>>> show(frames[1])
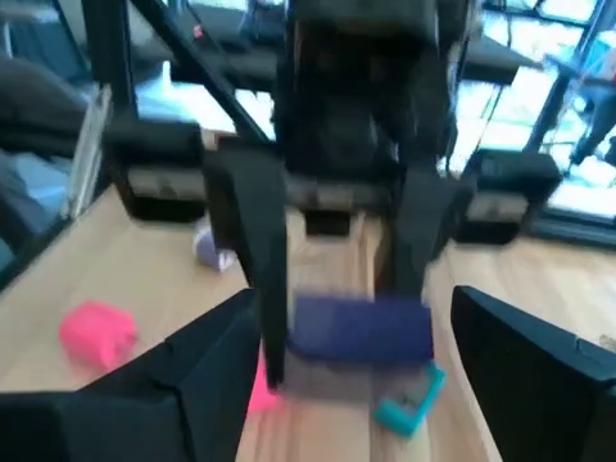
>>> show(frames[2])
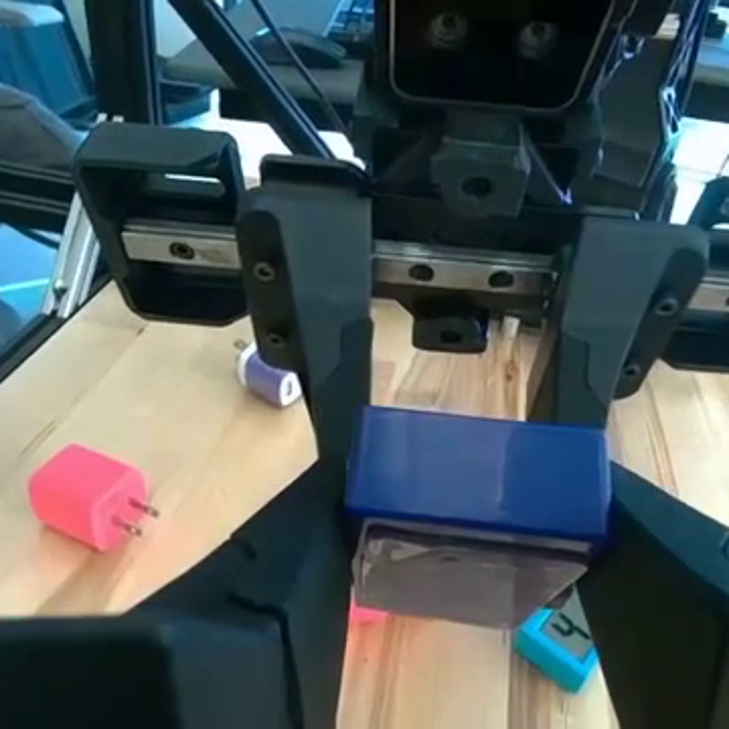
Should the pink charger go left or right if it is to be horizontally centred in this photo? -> right
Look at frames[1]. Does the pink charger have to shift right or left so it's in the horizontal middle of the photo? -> right
